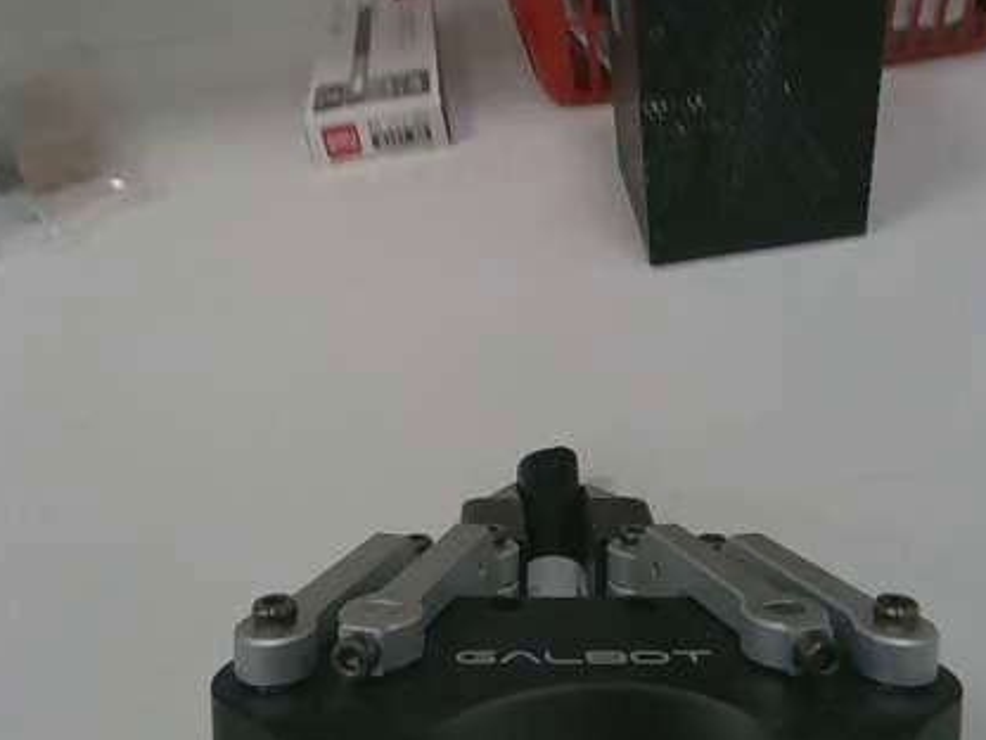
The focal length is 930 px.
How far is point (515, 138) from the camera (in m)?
0.389
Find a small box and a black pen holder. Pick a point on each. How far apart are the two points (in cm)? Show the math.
Small box: at (380, 77), depth: about 40.2 cm
Black pen holder: at (750, 46), depth: about 25.9 cm
Gap in the image plane: about 12.5 cm
Depth gap = 40.2 - 25.9 = 14.3 cm
Distance = sqrt(gap in the image plane^2 + depth gap^2) = sqrt(12.5^2 + 14.3^2) = 19.0 cm
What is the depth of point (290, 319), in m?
0.313
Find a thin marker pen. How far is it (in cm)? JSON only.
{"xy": [551, 492], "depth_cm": 19.6}
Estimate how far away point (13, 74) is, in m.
0.526
